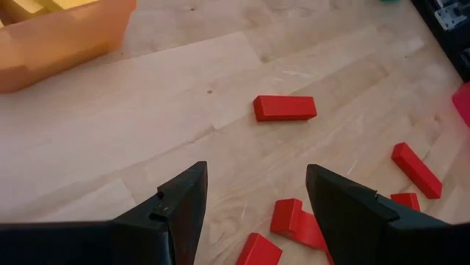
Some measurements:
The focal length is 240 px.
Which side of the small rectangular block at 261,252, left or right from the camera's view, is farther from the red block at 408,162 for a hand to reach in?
left

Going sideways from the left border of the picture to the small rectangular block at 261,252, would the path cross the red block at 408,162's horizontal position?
no

